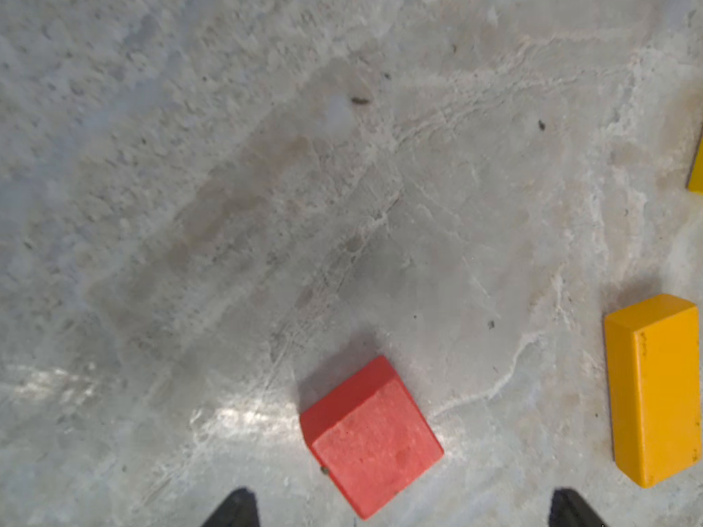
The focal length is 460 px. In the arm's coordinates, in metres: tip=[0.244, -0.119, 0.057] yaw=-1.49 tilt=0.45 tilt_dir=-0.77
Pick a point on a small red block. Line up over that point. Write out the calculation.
Small red block: pixel (368, 433)
Spot straight below the gripper: (367, 422)
Offset right in the image: about 0.001 m
Offset up in the image: about -0.003 m
Image right, in the arm's axes = (cos(yaw), sin(yaw)) = (cos(-1.49), sin(-1.49)) = (0.081, -0.997)
Image up, in the arm's axes = (-sin(yaw), cos(yaw)) = (0.997, 0.081)
Move = offset right * image right + offset up * image up = 0.001 * (0.081, -0.997) + (-0.003) * (0.997, 0.081) = (-0.003, -0.001) m
Goal = tip + move = (0.244, -0.119) + (-0.003, -0.001) = (0.241, -0.120) m
Length of the move = sqrt((-0.003)^2 + (-0.001)^2) = 0.003 m
Already lined up (within 0.02 m)? 0.003 < 0.02, so yes
